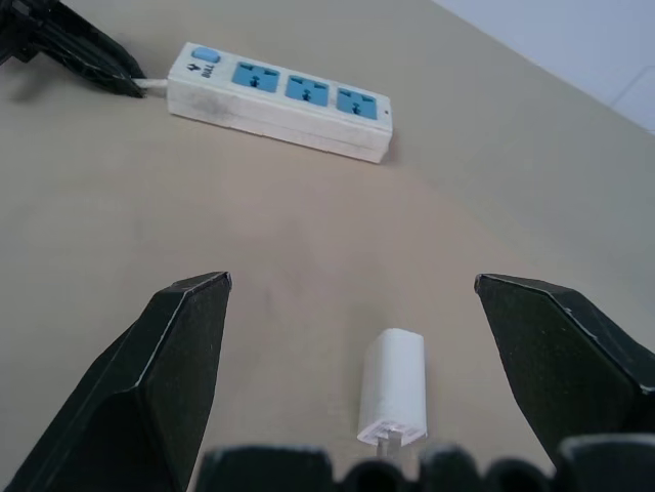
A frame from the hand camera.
Question: What is the direct line distance between the charger at (394, 388) and point (614, 85)? Use centimeters.
Answer: 57.0cm

Question: So how far away from us is point (50, 48) in this picture? Use centimeters.
Answer: 27.1cm

Question: What is the distance between the camera and the charger at (394, 388)? Use centimeters.
Answer: 19.1cm

Question: If you stretched a string from point (355, 89) straight to point (50, 48), how long would it be? Use centimeters.
Answer: 22.2cm

Question: Straight-line distance, point (443, 171) to point (202, 311)? Use centimeters.
Answer: 31.8cm

